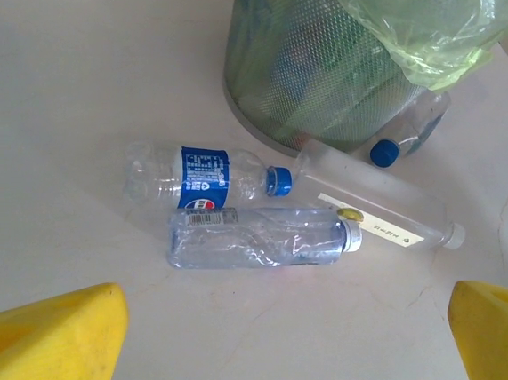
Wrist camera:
gripper aperture needed for the bottle at column 224, row 238?
5.2 cm.

I'm curious how long the bottle at column 224, row 238 is.
17.7 cm.

